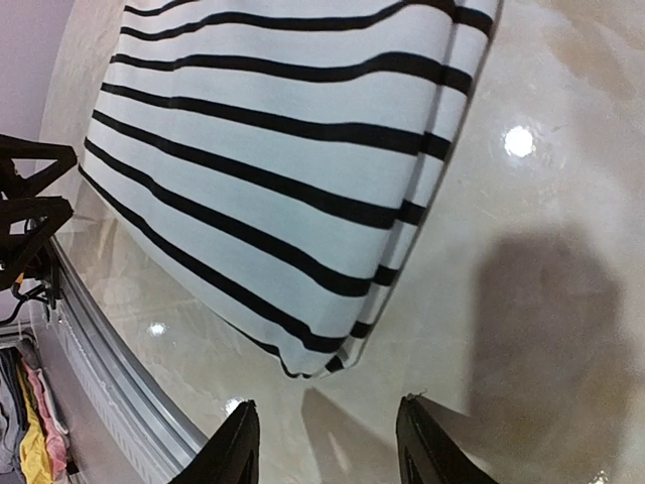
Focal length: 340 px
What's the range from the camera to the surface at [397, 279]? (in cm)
Its depth is about 9.7 centimeters.

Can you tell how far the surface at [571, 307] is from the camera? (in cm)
About 6.9 centimeters from the camera.

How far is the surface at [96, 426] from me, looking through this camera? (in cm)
It's about 28.8 centimeters away.

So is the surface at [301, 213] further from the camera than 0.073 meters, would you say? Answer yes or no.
yes

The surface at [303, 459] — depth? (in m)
About 0.120 meters.

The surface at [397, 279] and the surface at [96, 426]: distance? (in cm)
Estimated: 39.0 centimeters.

